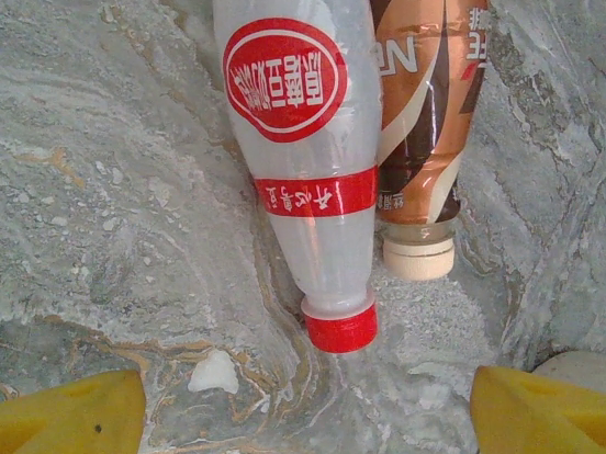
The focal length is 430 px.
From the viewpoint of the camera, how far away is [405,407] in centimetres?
22.9

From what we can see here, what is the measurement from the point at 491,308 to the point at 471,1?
0.179 meters

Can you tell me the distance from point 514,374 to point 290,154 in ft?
0.290

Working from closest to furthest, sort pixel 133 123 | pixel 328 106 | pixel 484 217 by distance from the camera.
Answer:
1. pixel 328 106
2. pixel 133 123
3. pixel 484 217

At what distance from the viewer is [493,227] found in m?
0.261

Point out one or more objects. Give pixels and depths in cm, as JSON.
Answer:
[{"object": "tabletop", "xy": [75, 186], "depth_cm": 14.4}, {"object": "white bottle", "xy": [301, 154], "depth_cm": 13.8}]

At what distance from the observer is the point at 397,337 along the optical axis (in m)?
0.224

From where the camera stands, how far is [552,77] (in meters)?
0.287

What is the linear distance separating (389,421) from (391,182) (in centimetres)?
12.7

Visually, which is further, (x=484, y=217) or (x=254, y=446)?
(x=484, y=217)

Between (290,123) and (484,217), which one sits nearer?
(290,123)

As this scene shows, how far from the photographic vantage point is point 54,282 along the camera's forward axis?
142mm

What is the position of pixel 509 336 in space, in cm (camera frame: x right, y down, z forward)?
(13.3, 7.0, 27.5)

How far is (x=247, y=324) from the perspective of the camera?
0.179 meters

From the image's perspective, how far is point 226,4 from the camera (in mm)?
131

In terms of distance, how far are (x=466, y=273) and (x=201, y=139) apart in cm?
16.9

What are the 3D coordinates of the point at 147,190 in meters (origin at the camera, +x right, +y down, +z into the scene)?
(-0.057, -0.013, 0.156)

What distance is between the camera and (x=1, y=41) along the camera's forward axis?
13.1 centimetres
